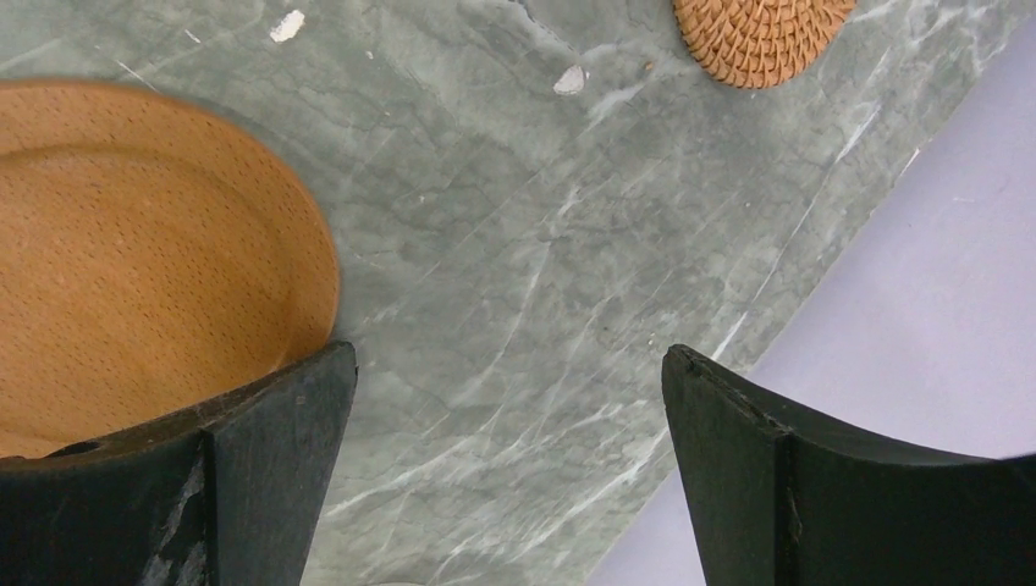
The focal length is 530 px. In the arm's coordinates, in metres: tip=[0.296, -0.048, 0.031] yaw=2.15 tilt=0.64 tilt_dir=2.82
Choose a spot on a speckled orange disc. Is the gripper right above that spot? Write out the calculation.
Speckled orange disc: pixel (147, 244)
Where the gripper would land: (468, 315)
Offset right in the picture ~ -0.076 m
Offset up in the picture ~ 0.043 m
Picture right, in the arm's axes = (cos(yaw), sin(yaw)) = (cos(2.15), sin(2.15)) = (-0.547, 0.837)
Picture up, in the arm's axes = (-sin(yaw), cos(yaw)) = (-0.837, -0.547)
Move = offset right * picture right + offset up * picture up = -0.076 * (-0.547, 0.837) + 0.043 * (-0.837, -0.547) = (0.006, -0.087) m
Target = tip + move = (0.296, -0.048) + (0.006, -0.087) = (0.302, -0.135) m
Distance to move = sqrt(0.006**2 + (-0.087)**2) = 0.087 m
Lined up (within 0.02 m)? 0.087 >= 0.02, so no
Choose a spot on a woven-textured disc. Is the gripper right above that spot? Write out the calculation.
Woven-textured disc: pixel (758, 37)
Where the gripper would land: (468, 315)
Offset right in the picture ~ 0.104 m
Offset up in the picture ~ 0.079 m
Picture right, in the arm's axes = (cos(yaw), sin(yaw)) = (cos(2.15), sin(2.15)) = (-0.547, 0.837)
Picture up, in the arm's axes = (-sin(yaw), cos(yaw)) = (-0.837, -0.547)
Move = offset right * picture right + offset up * picture up = 0.104 * (-0.547, 0.837) + 0.079 * (-0.837, -0.547) = (-0.123, 0.044) m
Target = tip + move = (0.296, -0.048) + (-0.123, 0.044) = (0.173, -0.004) m
Distance to move = sqrt((-0.123)**2 + 0.044**2) = 0.131 m
Lined up (within 0.02 m)? 0.131 >= 0.02, so no
